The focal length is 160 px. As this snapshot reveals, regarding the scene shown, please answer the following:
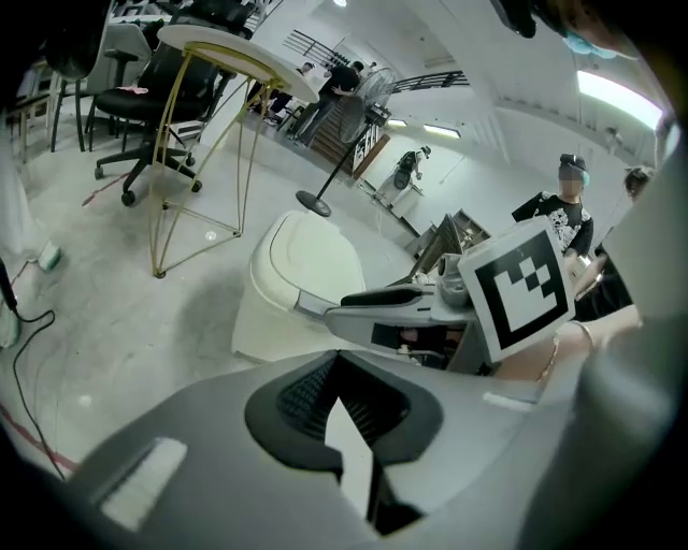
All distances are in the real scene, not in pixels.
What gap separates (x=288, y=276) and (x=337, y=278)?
98 millimetres

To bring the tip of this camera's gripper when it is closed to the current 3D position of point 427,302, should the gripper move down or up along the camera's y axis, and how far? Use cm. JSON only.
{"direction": "up", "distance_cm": 3.2}

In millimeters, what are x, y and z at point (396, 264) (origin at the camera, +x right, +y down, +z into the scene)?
(729, -165, 2143)

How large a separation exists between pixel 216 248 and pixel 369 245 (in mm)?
1623

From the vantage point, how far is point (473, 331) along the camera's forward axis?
0.091 metres

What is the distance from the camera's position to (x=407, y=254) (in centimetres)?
318.5

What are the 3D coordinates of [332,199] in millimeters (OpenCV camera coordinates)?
(-137, -1090, 2142)

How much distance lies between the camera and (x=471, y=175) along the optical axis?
2.693 meters

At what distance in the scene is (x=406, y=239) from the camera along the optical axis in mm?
3159

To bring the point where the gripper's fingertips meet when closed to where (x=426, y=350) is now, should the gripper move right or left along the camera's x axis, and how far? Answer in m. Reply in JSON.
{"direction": "right", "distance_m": 0.060}

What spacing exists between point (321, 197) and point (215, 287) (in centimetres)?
192.1

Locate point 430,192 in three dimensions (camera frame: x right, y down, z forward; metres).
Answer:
(2.175, -2.087, 3.474)

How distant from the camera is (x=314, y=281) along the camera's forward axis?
25.0 centimetres

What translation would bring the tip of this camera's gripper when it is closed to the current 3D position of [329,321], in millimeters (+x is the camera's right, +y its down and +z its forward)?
(-20, -11, 39)

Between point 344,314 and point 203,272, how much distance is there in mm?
672

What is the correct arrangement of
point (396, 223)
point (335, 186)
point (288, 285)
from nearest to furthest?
1. point (288, 285)
2. point (335, 186)
3. point (396, 223)

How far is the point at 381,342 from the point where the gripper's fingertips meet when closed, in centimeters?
3.2

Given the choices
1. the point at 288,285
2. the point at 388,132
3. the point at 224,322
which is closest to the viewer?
the point at 288,285

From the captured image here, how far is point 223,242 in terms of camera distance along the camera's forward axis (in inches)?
26.31

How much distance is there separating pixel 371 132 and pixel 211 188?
536.3 centimetres

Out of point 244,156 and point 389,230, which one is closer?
point 244,156

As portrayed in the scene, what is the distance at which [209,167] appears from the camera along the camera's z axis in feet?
3.028

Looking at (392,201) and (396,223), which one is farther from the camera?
(392,201)

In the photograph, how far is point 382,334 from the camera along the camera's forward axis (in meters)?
0.130

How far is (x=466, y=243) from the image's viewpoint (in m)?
2.570

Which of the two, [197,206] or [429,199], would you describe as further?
[429,199]

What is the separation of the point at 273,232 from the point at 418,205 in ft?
14.194
